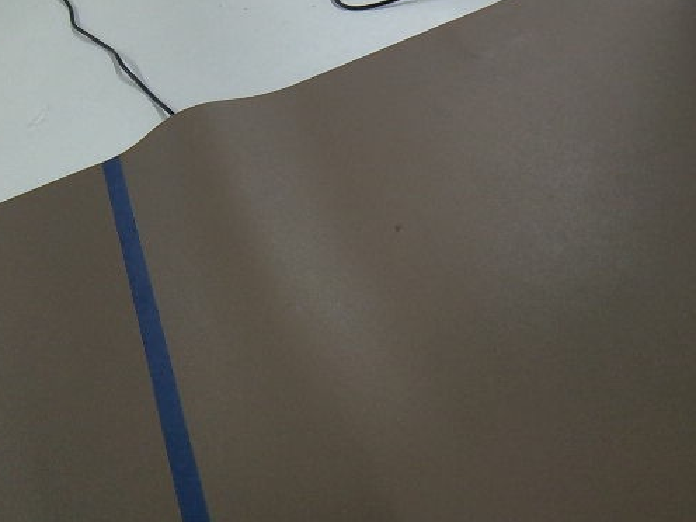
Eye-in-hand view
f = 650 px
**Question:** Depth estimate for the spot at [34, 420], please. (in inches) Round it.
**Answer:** 11 in

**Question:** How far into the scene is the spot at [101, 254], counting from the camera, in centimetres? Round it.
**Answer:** 33 cm

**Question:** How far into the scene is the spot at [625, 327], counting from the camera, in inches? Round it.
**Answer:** 10 in

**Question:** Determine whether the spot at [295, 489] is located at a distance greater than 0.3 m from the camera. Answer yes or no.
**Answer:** no

